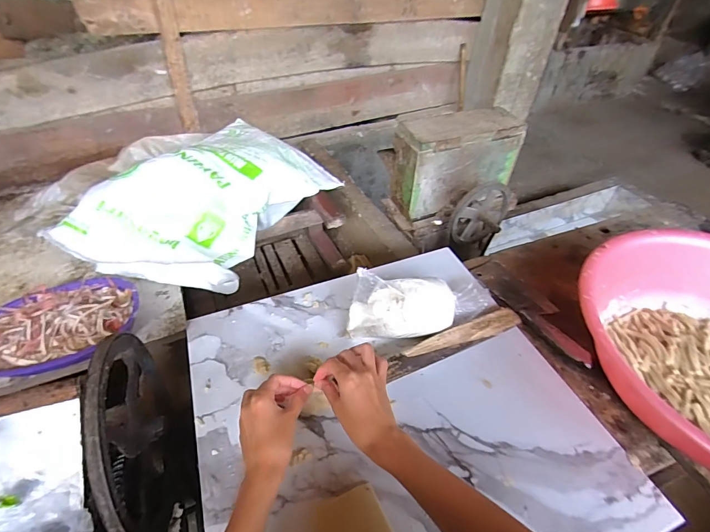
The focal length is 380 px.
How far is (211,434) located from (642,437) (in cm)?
56.7

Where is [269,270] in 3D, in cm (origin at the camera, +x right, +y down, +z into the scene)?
(-28.0, 1.6, 123.6)

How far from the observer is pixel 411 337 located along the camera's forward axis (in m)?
0.56

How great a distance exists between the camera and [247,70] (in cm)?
136.9

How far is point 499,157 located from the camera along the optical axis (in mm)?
1069

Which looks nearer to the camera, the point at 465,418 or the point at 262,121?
the point at 465,418

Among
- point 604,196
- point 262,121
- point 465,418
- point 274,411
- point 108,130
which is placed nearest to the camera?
point 274,411

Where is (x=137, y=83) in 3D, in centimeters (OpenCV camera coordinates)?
(-71.3, -59.9, 123.6)

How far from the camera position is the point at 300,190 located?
3.655 feet

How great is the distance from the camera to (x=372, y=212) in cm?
117.3

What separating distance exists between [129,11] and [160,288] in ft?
2.80

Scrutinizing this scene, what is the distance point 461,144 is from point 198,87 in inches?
37.19

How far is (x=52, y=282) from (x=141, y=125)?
637mm

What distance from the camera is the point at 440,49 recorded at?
169.5 cm

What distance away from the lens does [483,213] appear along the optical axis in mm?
1043

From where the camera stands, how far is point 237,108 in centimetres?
142.7

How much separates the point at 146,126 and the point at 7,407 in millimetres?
1159

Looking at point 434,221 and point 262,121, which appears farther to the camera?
point 262,121

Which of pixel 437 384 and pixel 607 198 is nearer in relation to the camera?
pixel 437 384

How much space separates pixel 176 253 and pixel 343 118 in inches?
41.85

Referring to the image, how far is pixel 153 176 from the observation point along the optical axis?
94.0 centimetres

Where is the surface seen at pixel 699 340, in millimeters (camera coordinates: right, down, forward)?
(509, 111, 551)

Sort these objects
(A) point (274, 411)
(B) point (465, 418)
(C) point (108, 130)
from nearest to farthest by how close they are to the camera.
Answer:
(A) point (274, 411)
(B) point (465, 418)
(C) point (108, 130)
